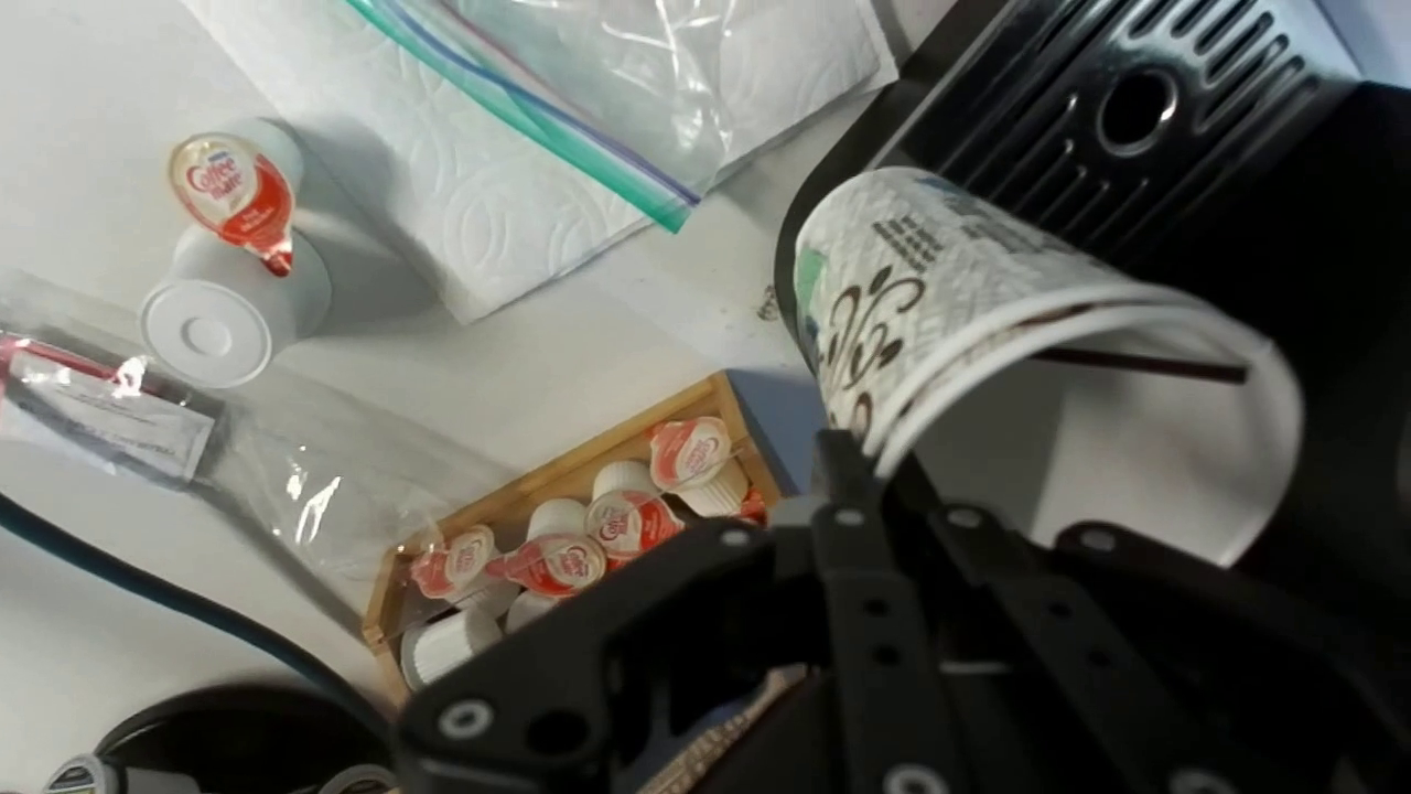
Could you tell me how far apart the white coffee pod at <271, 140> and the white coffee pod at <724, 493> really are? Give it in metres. 0.193 m
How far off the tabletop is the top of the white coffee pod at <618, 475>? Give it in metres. 0.025 m
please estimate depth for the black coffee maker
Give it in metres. 0.280 m
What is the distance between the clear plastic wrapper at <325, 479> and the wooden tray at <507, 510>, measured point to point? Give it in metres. 0.073 m
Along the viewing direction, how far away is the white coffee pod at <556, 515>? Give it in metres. 0.332 m
